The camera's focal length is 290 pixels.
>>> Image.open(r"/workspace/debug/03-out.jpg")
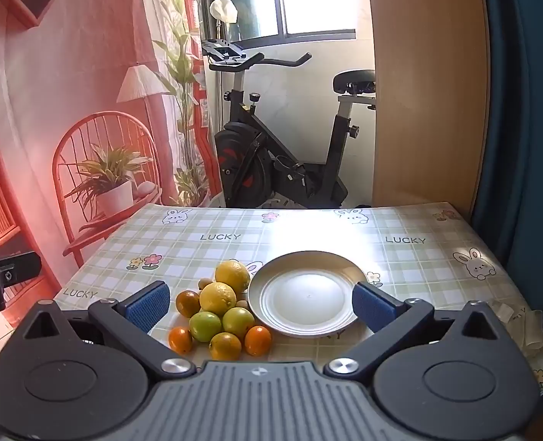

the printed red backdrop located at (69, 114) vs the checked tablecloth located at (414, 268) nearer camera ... the checked tablecloth
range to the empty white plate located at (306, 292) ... 45.7 cm
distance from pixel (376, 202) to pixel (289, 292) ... 49.5 cm
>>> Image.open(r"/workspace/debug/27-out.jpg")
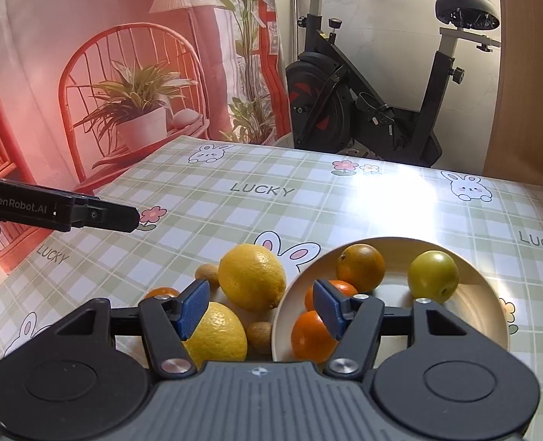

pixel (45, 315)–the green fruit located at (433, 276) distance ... 40.7 cm
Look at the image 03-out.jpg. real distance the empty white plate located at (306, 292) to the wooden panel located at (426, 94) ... 55.5 cm
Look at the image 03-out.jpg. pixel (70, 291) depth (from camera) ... 48.1 cm
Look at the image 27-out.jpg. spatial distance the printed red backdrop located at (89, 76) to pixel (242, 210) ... 50.8 cm
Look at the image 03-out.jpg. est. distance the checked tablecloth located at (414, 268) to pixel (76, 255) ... 88.5 cm
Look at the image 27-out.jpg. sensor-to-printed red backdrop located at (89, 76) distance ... 49.5 cm
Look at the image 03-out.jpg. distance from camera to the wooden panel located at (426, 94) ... 58.6 cm
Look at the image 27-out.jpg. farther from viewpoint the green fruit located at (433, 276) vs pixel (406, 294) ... pixel (406, 294)
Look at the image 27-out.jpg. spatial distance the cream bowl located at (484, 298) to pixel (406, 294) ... 7.5 cm
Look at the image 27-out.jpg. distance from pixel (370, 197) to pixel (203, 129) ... 58.5 cm
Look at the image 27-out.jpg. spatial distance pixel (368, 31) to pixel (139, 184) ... 121.7 cm
